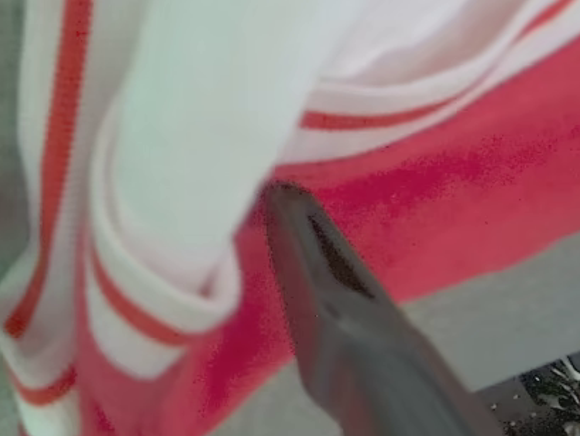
Question: Depth to pixel (x=528, y=344), please.
Answer: 188 mm

Question: Measure how much further back pixel (x=516, y=240) is relative to pixel (x=84, y=2).
Answer: 67 mm

Question: Verify: pixel (x=64, y=61) has smaller depth from the camera than pixel (x=404, y=232). Return a boolean.
Answer: true

